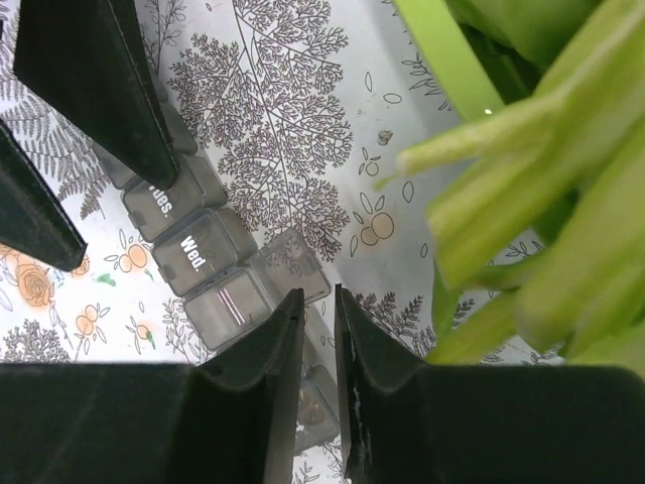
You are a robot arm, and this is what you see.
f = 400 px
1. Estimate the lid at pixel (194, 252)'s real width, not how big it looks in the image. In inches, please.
1.0 inches
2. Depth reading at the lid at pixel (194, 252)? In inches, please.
6.8 inches
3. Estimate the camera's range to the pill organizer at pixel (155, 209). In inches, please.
6.9 inches
